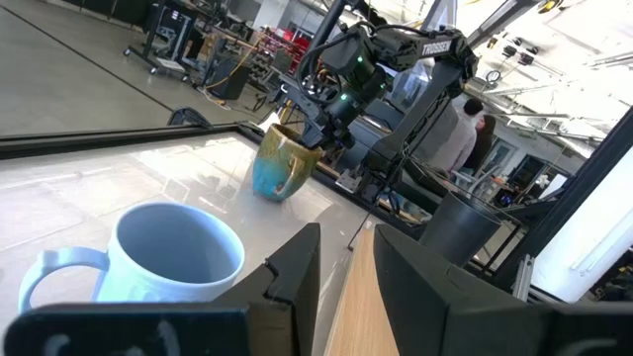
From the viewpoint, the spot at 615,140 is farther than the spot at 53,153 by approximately 17 centimeters.
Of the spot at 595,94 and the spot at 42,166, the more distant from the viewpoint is the spot at 595,94.
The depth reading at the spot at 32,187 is 27 centimeters.
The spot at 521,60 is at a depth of 358 centimeters.
